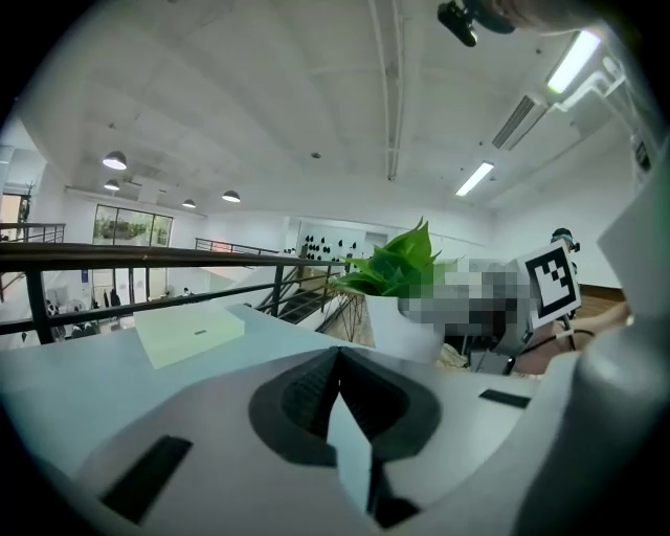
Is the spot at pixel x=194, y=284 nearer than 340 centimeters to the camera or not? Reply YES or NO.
NO.
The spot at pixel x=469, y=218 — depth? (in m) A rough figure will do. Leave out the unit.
3.23
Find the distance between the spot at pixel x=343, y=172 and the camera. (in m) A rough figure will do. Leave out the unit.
3.91
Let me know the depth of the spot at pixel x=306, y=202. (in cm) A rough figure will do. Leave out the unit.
411
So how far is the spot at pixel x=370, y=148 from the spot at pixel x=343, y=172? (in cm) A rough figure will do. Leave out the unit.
120
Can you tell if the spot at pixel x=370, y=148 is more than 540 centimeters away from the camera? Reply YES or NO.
NO.
